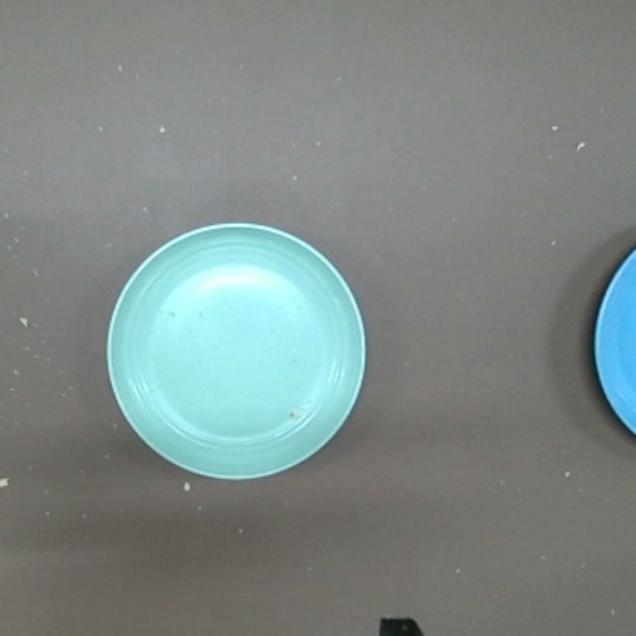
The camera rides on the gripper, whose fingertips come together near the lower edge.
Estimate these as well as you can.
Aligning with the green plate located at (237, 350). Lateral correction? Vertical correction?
Right 2.6 centimetres, up 3.8 centimetres
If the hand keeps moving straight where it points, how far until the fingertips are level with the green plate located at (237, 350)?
About 40.6 centimetres
